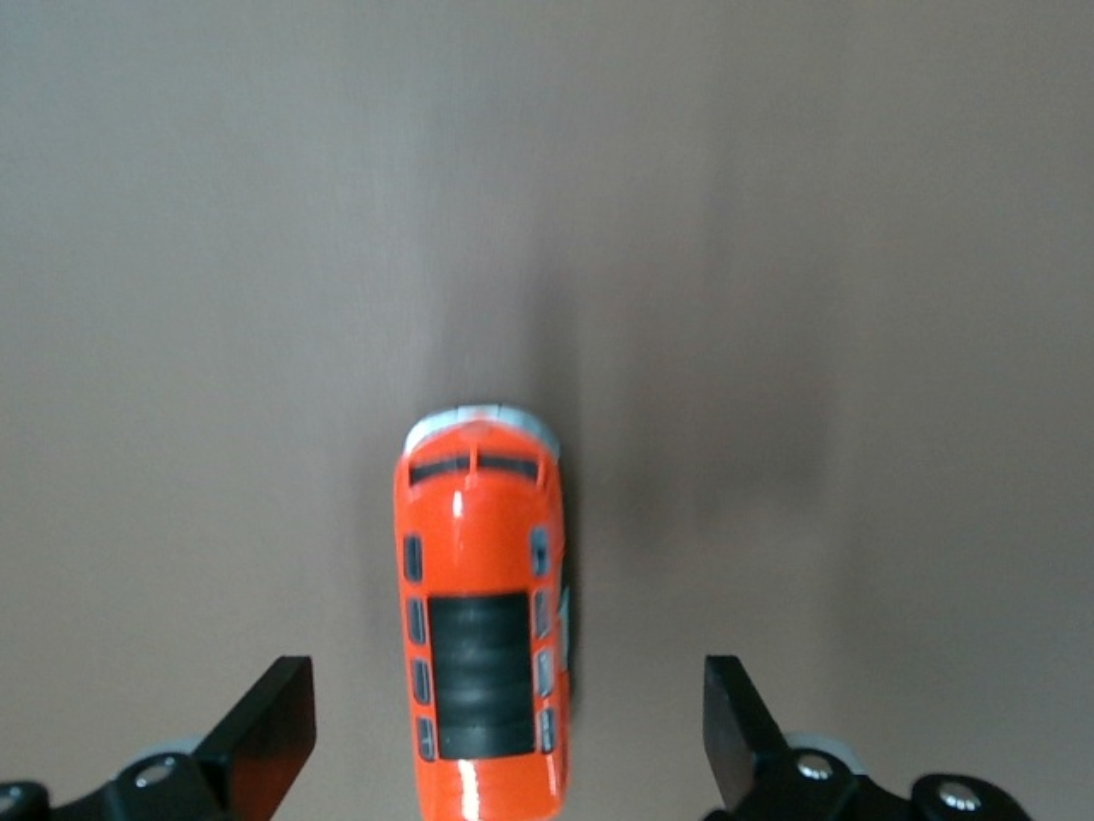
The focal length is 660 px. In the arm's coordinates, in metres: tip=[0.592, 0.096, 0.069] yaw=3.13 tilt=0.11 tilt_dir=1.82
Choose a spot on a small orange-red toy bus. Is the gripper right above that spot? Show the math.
Small orange-red toy bus: pixel (482, 616)
Spot straight below the gripper: (514, 609)
Offset right in the picture ~ -0.009 m
Offset up in the picture ~ -0.001 m
Picture right, in the arm's axes = (cos(yaw), sin(yaw)) = (cos(3.13), sin(3.13)) = (-1.000, 0.012)
Picture up, in the arm's axes = (-sin(yaw), cos(yaw)) = (-0.012, -1.000)
Move = offset right * picture right + offset up * picture up = -0.009 * (-1.000, 0.012) + (-0.001) * (-0.012, -1.000) = (0.009, 0.001) m
Goal = tip + move = (0.592, 0.096) + (0.009, 0.001) = (0.601, 0.097) m
Length of the move = sqrt(0.009**2 + 0.001**2) = 0.009 m
Lined up (within 0.02 m)? 0.009 < 0.02, so yes
